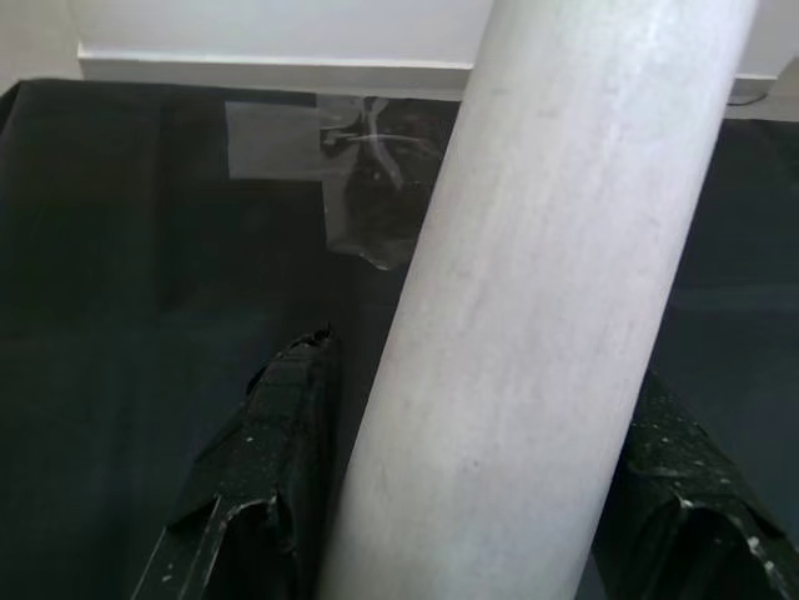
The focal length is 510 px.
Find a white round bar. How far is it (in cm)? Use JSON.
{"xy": [517, 350], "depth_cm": 5.8}
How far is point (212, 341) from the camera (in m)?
0.197
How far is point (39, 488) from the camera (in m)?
0.163
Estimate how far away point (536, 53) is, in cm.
6.1
